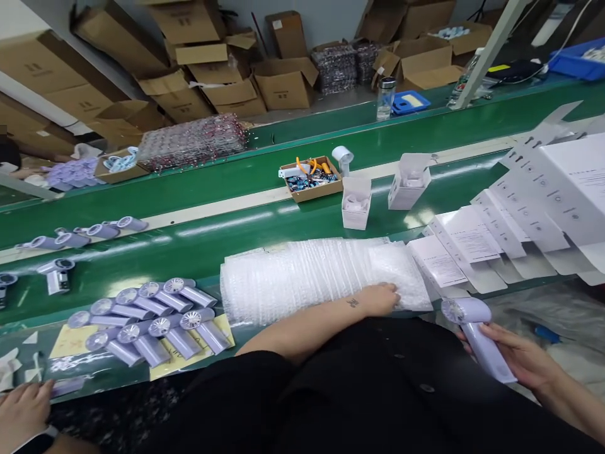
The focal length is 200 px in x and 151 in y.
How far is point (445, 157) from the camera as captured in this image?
0.71m

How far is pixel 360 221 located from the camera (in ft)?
1.86

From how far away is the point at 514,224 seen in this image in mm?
341

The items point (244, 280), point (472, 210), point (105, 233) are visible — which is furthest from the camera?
point (105, 233)

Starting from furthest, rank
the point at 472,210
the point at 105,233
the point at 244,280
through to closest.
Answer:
the point at 105,233 → the point at 244,280 → the point at 472,210

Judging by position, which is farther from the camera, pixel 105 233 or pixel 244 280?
pixel 105 233

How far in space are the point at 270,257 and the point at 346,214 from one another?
271 mm

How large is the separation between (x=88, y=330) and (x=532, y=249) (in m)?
1.24

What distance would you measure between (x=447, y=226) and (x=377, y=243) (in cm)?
19.7

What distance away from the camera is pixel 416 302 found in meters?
0.46

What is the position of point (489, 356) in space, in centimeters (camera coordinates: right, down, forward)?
(30.9, 28.4, 28.9)

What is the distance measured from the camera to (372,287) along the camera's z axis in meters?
0.43

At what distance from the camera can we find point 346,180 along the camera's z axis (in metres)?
0.51

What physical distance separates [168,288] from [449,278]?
76.8cm

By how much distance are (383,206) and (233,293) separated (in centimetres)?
62.1

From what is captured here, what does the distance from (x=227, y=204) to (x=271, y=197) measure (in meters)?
0.19

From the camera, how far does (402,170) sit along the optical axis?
0.50m

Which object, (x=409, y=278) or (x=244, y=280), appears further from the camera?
(x=244, y=280)

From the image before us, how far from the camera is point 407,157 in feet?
1.60

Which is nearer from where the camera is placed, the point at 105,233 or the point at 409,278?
the point at 409,278

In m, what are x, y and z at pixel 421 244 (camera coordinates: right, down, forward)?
(0.322, 0.064, 0.498)

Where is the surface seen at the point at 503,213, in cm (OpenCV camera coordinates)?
(41.7, -3.8, 35.8)

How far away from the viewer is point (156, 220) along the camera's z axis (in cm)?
88.9
